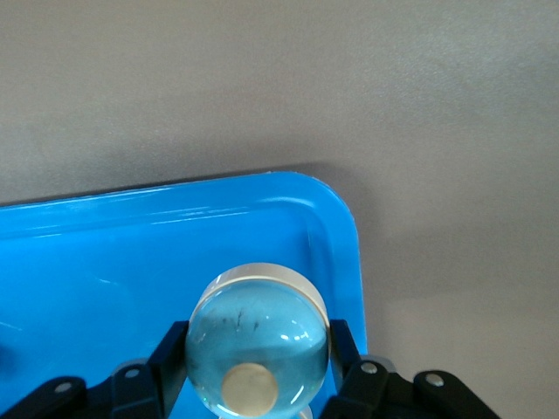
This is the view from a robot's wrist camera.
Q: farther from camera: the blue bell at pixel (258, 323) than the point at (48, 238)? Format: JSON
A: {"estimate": false}
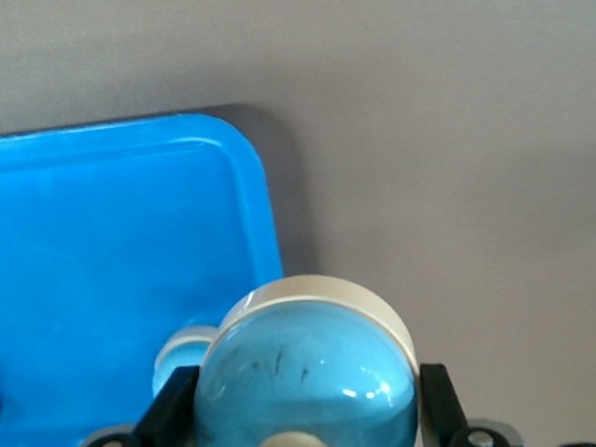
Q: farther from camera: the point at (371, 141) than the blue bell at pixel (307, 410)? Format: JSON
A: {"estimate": true}
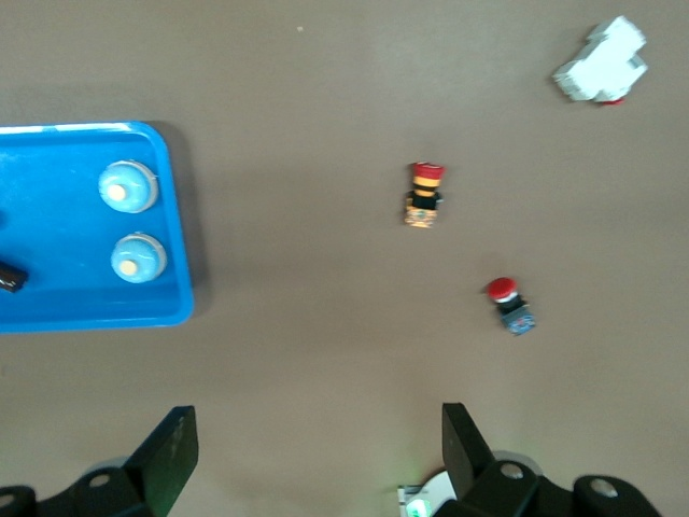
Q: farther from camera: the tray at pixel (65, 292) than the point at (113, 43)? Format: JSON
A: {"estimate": true}
